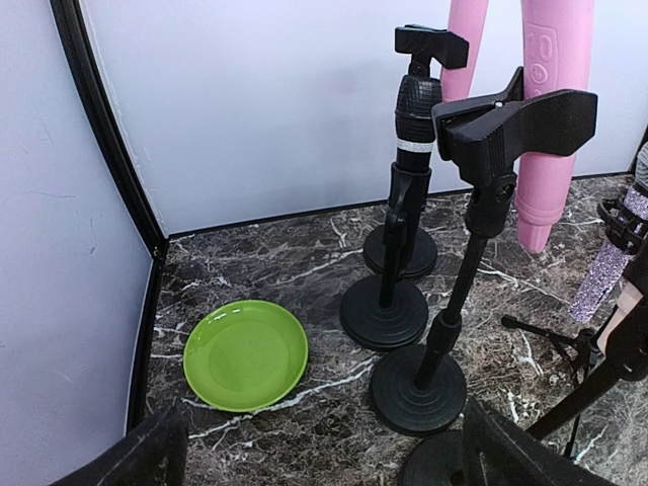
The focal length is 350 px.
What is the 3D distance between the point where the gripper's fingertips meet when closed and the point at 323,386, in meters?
0.294

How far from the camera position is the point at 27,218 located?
0.269 meters

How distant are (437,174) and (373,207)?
0.463 ft

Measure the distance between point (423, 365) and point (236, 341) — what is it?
0.227m

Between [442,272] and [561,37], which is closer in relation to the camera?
[561,37]

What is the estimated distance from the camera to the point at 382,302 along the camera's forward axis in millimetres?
408

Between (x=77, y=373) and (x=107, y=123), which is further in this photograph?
(x=107, y=123)

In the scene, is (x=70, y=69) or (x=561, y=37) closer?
(x=561, y=37)

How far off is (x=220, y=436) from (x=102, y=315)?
218 mm

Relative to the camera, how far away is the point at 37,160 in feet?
0.953

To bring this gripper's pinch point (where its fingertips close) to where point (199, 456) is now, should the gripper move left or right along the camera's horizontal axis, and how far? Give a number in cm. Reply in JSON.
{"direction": "left", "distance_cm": 12.6}

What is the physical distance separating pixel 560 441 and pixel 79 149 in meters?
0.692

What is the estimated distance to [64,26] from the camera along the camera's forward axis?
30.8 centimetres

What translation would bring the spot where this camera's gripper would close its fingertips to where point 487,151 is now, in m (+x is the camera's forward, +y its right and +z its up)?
(0.035, 0.068, 0.092)

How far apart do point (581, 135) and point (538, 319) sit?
35.6 centimetres

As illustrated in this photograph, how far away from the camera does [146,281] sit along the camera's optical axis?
1.787ft

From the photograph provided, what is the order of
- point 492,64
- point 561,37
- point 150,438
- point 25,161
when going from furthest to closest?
point 492,64 → point 25,161 → point 561,37 → point 150,438

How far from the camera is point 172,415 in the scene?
86mm

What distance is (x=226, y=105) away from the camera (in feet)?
1.535

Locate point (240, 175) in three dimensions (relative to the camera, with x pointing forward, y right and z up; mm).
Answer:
(550, -122, 112)

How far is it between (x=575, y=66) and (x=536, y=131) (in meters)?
0.036

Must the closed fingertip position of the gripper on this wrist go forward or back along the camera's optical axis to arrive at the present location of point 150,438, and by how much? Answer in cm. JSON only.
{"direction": "back", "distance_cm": 2.0}

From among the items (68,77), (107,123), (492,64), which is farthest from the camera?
(492,64)

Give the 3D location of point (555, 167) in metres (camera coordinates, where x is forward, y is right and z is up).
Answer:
(0.146, 0.124, 0.040)

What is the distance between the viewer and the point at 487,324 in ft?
1.315

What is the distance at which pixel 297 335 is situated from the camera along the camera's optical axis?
402 millimetres

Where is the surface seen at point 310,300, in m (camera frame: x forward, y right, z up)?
(0.457, -0.006, -0.074)
